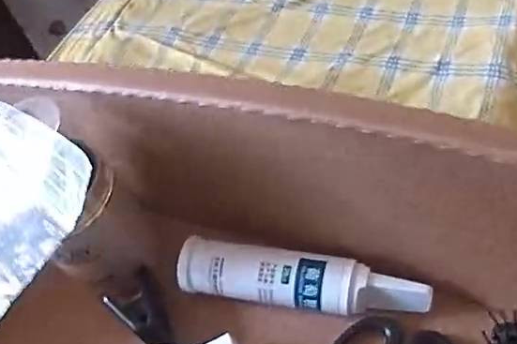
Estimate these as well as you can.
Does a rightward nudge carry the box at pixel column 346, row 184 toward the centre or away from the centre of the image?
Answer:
Away from the centre
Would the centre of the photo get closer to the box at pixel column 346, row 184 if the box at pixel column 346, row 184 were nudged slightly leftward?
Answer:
Yes
